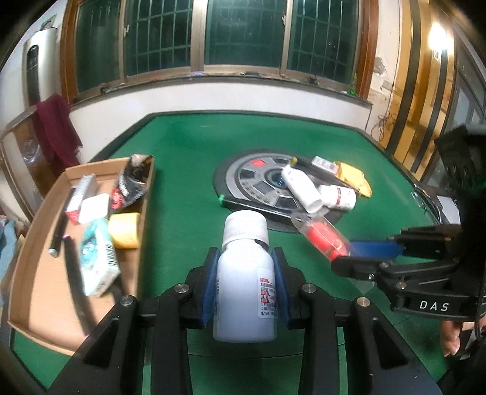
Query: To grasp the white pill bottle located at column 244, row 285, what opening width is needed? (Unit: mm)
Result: 31
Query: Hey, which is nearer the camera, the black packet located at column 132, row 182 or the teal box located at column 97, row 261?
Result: teal box
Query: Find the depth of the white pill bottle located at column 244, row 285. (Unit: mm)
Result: 85
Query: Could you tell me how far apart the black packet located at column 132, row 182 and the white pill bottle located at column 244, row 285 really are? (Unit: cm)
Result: 18.3
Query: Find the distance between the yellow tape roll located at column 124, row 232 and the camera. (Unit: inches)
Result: 6.4
